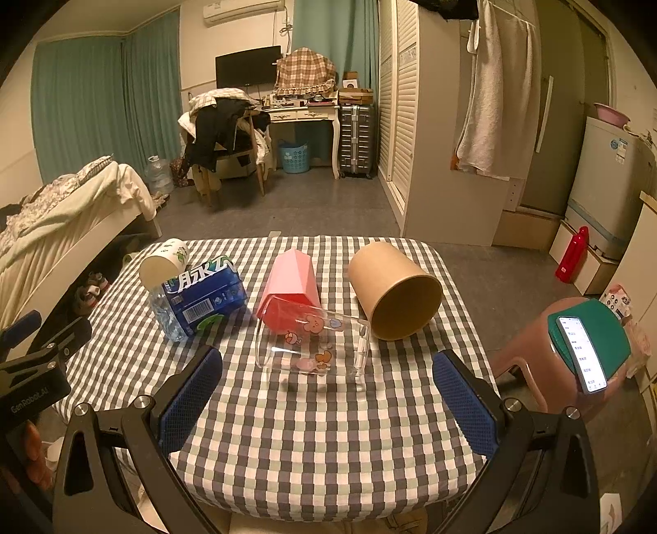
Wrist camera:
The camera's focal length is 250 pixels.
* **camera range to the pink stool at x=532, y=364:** 32.9 centimetres
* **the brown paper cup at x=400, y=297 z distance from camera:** 30.9 centimetres
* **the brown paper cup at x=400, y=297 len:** 11.5 centimetres
